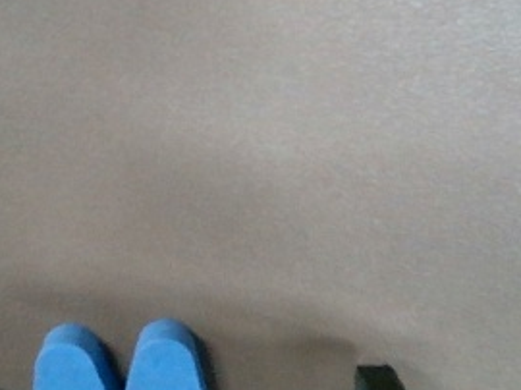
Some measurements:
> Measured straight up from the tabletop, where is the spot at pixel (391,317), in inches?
0.0 inches
